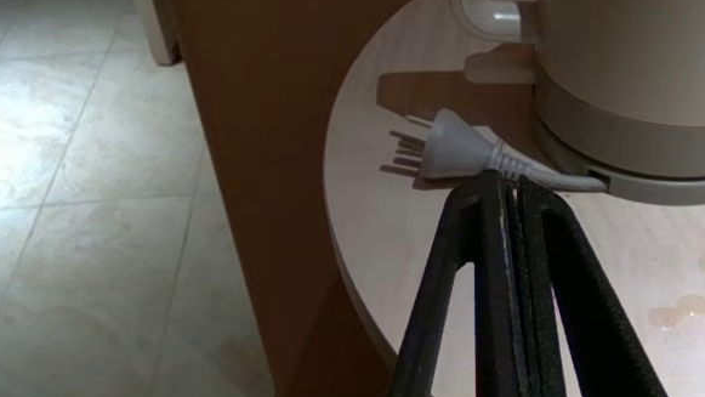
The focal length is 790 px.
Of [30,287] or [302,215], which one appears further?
[30,287]

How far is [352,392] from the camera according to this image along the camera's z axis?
109.5 centimetres

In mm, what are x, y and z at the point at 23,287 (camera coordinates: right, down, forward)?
(-596, 165, 1502)

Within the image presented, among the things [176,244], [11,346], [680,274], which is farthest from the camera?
[176,244]

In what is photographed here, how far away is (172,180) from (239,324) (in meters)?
0.441

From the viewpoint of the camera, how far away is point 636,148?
15.09 inches

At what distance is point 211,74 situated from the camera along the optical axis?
77.3cm

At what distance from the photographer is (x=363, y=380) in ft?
3.537

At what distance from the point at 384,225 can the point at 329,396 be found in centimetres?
74.1

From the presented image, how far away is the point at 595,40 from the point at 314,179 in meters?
0.511

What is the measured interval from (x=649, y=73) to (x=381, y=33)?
0.238 m

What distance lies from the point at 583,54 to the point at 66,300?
127.5 centimetres

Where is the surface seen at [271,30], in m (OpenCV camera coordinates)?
(-0.072, -0.151, 0.739)

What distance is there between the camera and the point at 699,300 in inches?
13.65

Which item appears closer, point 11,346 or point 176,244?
point 11,346

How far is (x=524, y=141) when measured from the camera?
447 mm

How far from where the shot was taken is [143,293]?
1.447m

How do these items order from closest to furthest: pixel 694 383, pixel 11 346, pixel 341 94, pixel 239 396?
pixel 694 383
pixel 341 94
pixel 239 396
pixel 11 346

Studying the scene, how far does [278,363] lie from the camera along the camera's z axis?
1056mm

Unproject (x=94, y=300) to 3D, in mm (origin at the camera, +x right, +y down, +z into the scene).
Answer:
(-456, 184, 1452)

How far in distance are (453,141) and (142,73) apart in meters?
1.731

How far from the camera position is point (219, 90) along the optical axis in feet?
2.568

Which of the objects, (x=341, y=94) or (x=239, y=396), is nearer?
(x=341, y=94)
